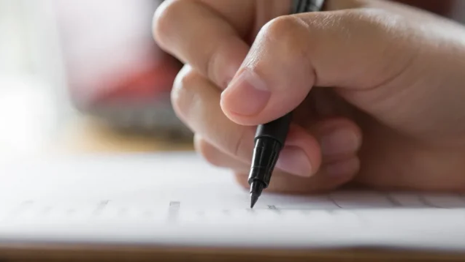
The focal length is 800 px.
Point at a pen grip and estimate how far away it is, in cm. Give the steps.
Location: (275, 129)
Edge pixels: (254, 139), (291, 120)
Span in the image = √((291 - 254)² + (139 - 120)²) = 42 px
Actual span ≈ 1.2 cm
Depth = focal length × actual span / span in the image = 800 × 1.2 / 42 = 22.9 cm
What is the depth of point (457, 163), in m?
0.26
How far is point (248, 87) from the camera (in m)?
0.22
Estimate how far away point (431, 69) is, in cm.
23.8
